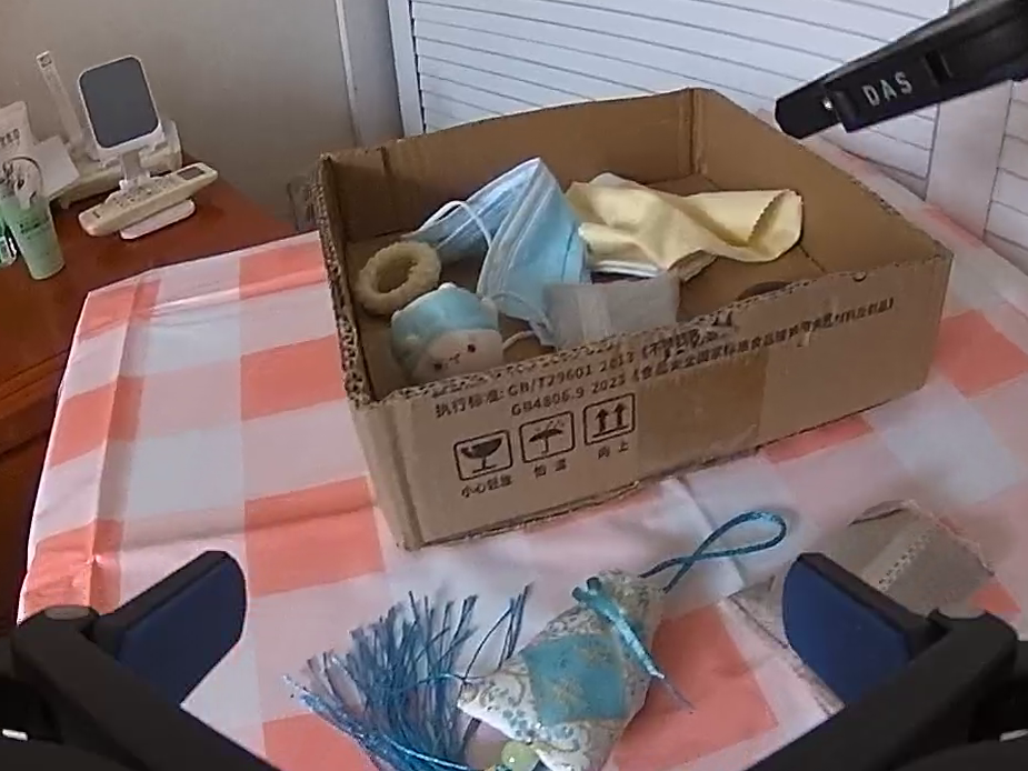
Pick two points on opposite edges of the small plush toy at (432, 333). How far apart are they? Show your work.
Real size: about 4.4 cm
Edges: (391, 343), (496, 319)
Apparent size = sqrt((496 - 391)^2 + (343 - 319)^2) = 108 px
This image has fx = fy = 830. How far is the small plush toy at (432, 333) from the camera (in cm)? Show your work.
Depth = focal length * real size / apparent size = 830 * 4.4 / 108 = 33.8 cm
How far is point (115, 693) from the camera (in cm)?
7.5
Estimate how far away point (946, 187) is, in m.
0.515
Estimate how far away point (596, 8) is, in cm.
75.4
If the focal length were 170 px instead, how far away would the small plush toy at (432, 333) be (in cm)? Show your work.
Depth = focal length * real size / apparent size = 170 * 4.4 / 108 = 6.9 cm
